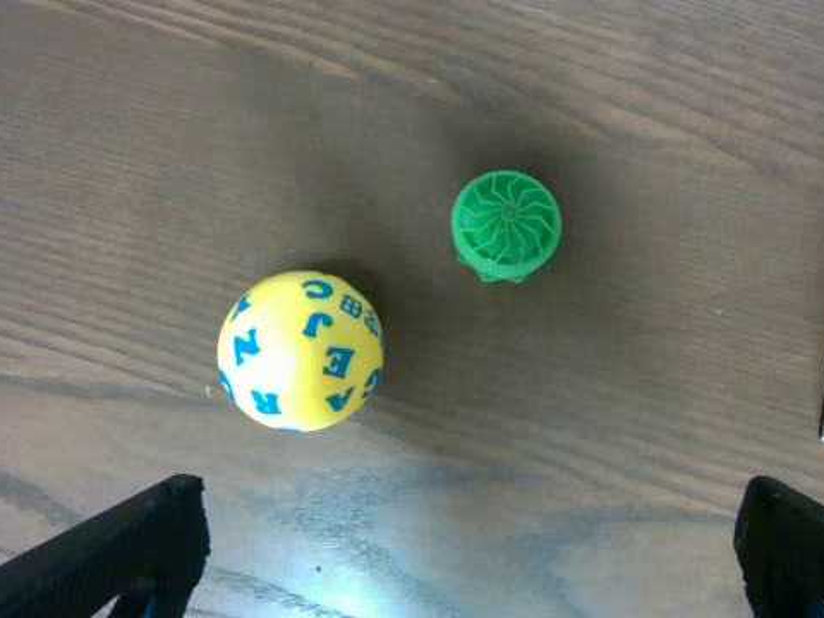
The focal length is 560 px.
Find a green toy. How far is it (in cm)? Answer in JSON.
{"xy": [507, 224], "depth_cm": 25.7}
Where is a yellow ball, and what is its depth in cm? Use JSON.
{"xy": [301, 335], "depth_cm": 20.4}
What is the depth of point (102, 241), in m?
0.269
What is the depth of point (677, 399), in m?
0.275
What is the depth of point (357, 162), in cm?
28.8
